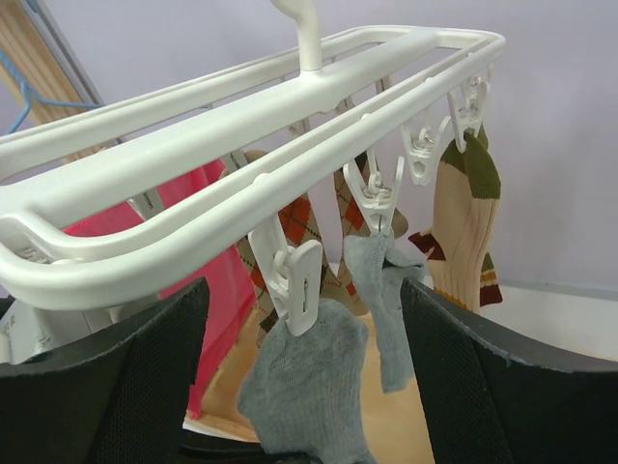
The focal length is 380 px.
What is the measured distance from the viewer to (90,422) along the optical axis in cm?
6.8

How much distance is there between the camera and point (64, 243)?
0.097 meters

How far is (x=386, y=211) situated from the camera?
0.695ft

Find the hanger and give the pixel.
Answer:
(241, 145)

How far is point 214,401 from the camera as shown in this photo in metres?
0.594

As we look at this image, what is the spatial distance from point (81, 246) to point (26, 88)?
1.032 ft

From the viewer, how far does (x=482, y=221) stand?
310 mm

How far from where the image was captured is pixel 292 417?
190mm

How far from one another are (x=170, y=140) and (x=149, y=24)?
1.782 feet

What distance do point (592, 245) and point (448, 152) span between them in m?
0.399

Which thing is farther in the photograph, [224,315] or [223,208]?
[224,315]

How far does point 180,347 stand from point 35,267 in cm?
4.4

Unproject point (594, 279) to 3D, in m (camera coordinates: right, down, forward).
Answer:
(0.451, 0.074, 0.587)

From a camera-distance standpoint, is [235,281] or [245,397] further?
[235,281]

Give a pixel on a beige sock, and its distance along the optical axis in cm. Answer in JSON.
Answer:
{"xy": [463, 223], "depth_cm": 32.8}

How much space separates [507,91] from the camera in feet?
1.493

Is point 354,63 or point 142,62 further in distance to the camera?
point 142,62

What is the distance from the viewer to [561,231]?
553 millimetres

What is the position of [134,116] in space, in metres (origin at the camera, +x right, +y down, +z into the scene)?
(-0.089, -0.060, 0.193)
